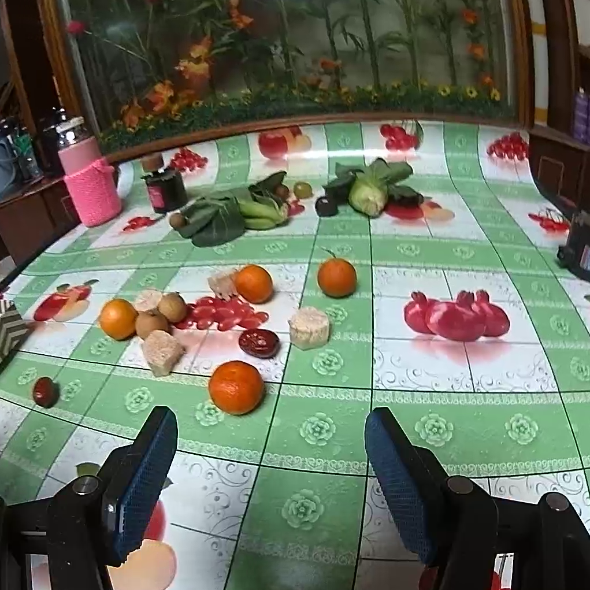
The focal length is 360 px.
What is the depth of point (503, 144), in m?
0.427
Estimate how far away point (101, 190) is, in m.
0.508
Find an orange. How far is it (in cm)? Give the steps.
Position in the image: (237, 386)
Edge pixels: (211, 375), (260, 399)
Size in the image = √((260 - 211)² + (399 - 375)²) = 55 px
Actual size ≈ 3.2 cm
Distance = focal length · actual size / size in the image = 360 · 3.2 / 55 = 20.9 cm
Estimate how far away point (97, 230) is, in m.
0.521
